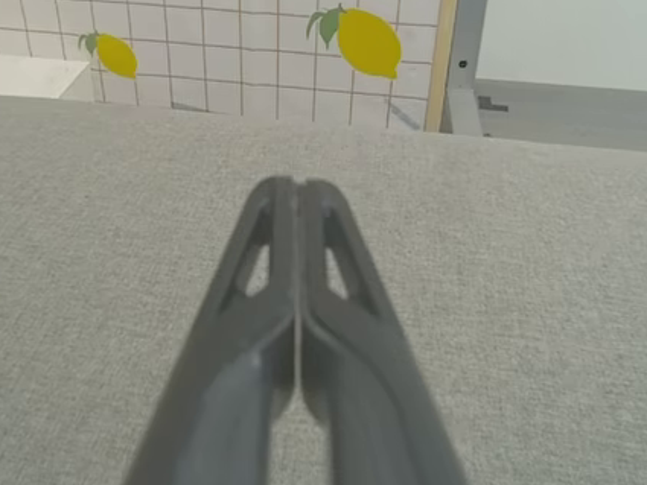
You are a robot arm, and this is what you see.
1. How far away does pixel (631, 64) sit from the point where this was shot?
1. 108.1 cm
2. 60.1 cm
1. 108.1 cm
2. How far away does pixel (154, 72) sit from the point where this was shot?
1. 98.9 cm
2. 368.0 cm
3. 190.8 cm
1. 98.9 cm
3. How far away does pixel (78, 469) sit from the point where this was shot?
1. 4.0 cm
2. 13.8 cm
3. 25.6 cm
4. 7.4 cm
3. 25.6 cm
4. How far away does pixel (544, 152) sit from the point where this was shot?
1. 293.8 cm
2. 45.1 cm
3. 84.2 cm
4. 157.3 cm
2. 45.1 cm
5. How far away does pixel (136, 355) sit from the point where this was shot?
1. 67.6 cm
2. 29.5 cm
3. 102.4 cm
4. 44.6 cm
2. 29.5 cm
